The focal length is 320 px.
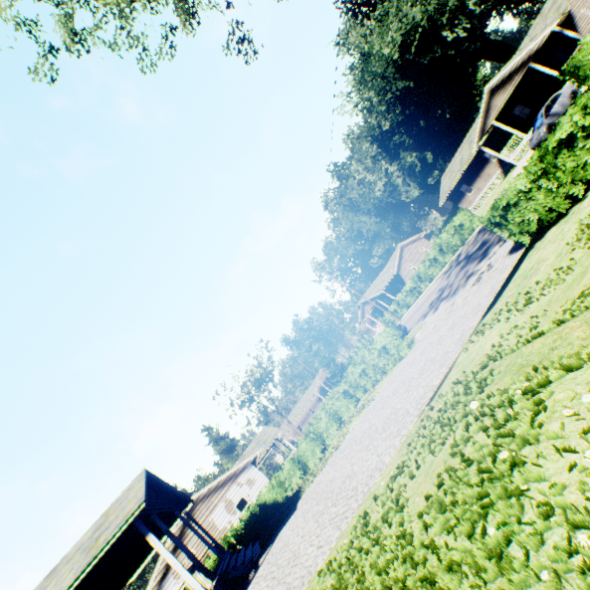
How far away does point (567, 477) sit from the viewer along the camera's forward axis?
2219 mm

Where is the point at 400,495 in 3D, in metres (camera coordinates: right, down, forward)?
(1.37, 2.62, 4.09)

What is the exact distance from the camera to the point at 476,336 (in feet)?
28.1

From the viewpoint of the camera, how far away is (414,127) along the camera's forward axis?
53.6 metres

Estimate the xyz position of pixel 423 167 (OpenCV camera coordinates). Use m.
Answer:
(23.32, -22.98, 58.98)

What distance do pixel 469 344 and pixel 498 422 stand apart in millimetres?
6001

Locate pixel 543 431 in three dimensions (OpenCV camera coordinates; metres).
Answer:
(1.98, 1.09, 2.54)

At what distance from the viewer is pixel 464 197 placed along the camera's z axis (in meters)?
43.8

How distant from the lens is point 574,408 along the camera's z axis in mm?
2597

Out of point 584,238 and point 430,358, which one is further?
point 430,358

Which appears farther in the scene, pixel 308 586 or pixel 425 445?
pixel 308 586

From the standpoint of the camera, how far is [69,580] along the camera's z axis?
30.9ft

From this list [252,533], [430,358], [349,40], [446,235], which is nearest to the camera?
[430,358]

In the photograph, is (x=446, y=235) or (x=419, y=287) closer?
(x=446, y=235)

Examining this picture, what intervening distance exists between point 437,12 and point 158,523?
5812 centimetres

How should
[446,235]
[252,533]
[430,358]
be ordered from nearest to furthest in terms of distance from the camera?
[430,358] → [252,533] → [446,235]

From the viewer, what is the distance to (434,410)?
265 inches

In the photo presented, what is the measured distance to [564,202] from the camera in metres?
9.84

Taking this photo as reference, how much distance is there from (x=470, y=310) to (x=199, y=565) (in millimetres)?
13798

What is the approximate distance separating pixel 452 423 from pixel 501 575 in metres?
2.55

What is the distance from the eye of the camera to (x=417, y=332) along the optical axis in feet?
70.6

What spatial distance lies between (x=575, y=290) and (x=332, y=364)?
59605mm

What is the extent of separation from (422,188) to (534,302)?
205 ft
